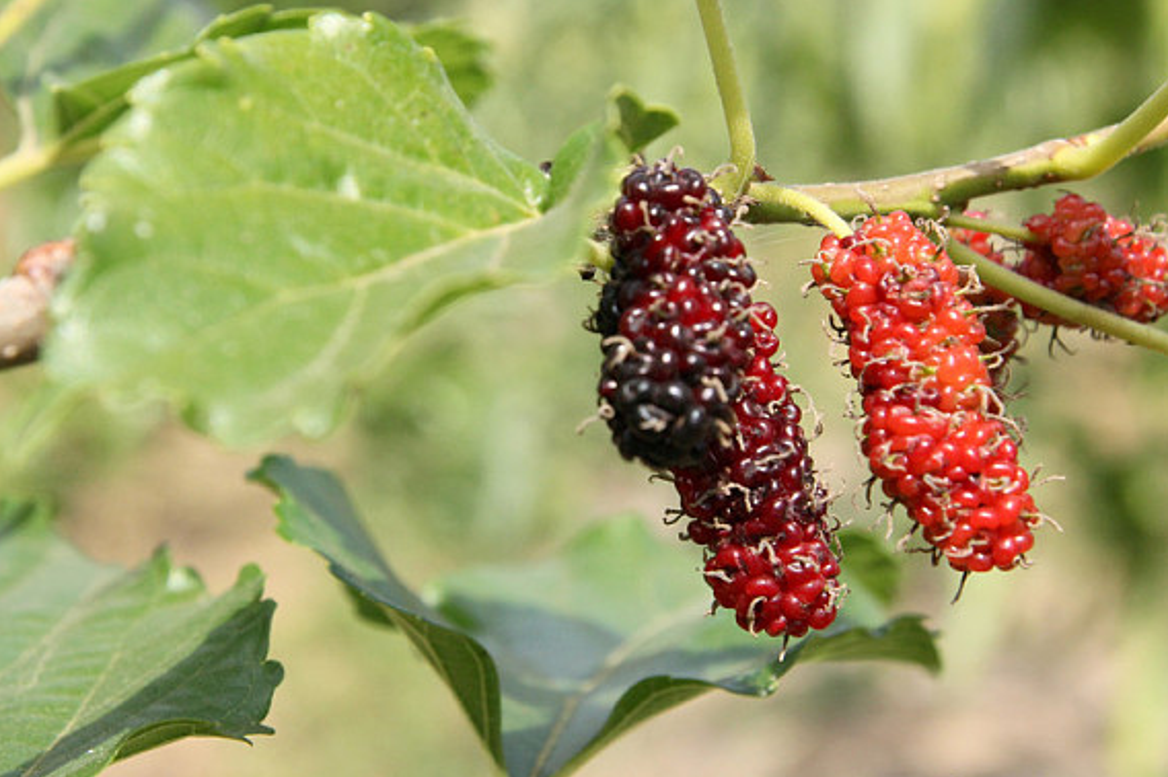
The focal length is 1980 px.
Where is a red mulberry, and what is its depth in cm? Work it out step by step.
Pixel: (928, 393)
Edges: (866, 220), (994, 566)
Apparent size = sqrt((994 - 866)^2 + (566 - 220)^2) = 369 px
Real size ≈ 2.8 cm
Depth = focal length * real size / apparent size = 1980 * 2.8 / 369 = 15.0 cm
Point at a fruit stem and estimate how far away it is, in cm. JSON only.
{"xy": [1103, 319], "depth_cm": 15.5}
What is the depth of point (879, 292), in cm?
14.7
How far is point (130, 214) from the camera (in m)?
0.12
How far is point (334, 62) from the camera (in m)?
0.14
